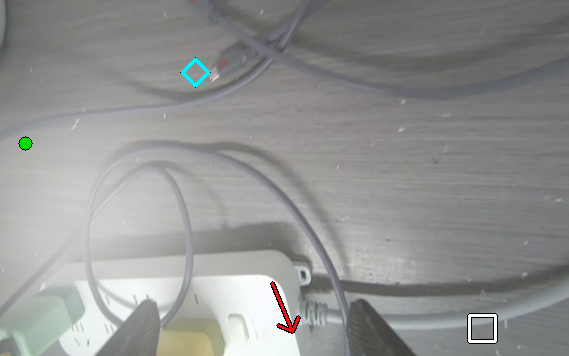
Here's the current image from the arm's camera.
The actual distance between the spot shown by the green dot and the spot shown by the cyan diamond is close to 18.5 centimeters.
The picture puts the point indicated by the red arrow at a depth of 18.5 centimeters.
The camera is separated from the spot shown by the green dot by 23.4 centimeters.
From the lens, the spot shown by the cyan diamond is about 17.7 centimeters away.
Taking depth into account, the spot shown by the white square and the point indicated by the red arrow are 10.9 centimeters apart.
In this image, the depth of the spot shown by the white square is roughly 18.6 centimeters.
